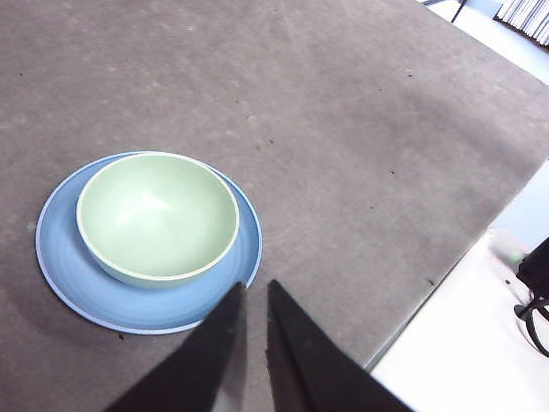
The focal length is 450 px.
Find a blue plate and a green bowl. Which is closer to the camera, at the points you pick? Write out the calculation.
Blue plate: at (119, 305), depth ~ 38.4 cm
Green bowl: at (157, 215), depth ~ 45.1 cm
Comparison: 38.4 < 45.1
Closer to the camera: blue plate
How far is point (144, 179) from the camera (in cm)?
45.1
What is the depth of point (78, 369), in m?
0.349
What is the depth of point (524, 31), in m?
3.105
